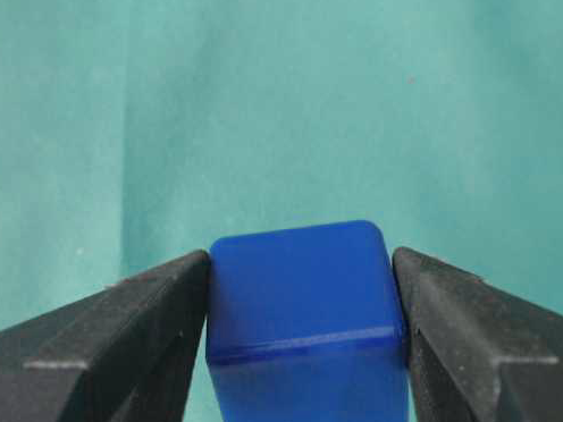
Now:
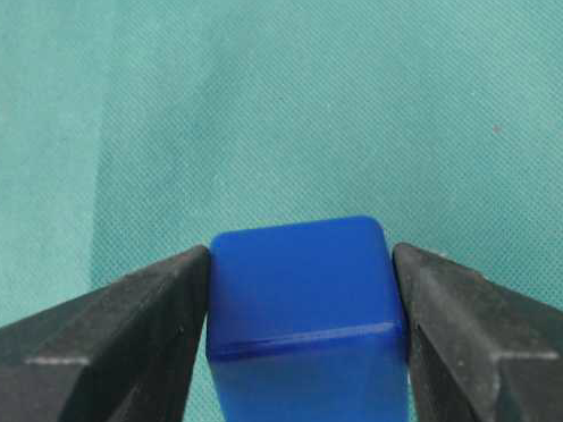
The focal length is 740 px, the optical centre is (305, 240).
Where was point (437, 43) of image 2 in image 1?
[369, 24]
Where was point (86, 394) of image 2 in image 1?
on the gripper
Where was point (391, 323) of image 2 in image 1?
moved
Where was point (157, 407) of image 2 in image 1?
on the gripper
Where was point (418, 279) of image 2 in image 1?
on the gripper
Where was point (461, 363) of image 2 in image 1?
on the gripper
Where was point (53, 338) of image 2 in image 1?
on the gripper
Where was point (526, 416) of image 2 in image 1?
on the gripper
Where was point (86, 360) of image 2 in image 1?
on the gripper
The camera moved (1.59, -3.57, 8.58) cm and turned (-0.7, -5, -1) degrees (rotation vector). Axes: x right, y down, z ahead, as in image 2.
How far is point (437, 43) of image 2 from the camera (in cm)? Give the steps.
Match in image 1: (369, 24)
Lens distortion: small
Corrected for the turn = (369, 24) rotated by (0.7, 5, 1) degrees = (439, 13)
Disparity in y = 13 - 43 = -30 px
Pixels from centre = 13 - 240 = -227 px
Depth = (focal length * move down - pixels from centre * move ahead) / disparity = (740 * (-3.57) - (-227) * 8.58) / (-30) = (-2641.8 - (-1947.66)) / (-30) = -694.14 / (-30) = 23.1 cm
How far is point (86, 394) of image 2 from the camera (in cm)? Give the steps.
Match in image 1: it moves with the camera, so can't triangulate
Depth: about 8.8 cm
